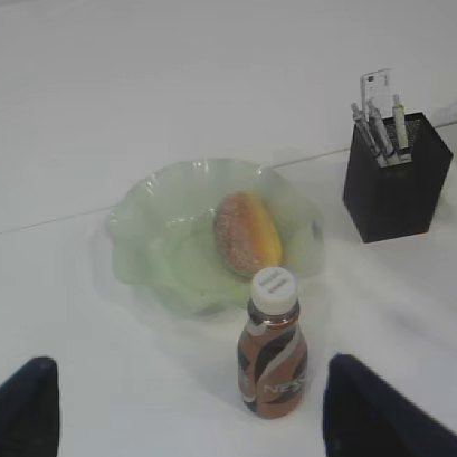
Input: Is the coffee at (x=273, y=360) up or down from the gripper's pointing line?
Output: Down.
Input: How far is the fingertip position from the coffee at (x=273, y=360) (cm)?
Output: About 30.3cm.
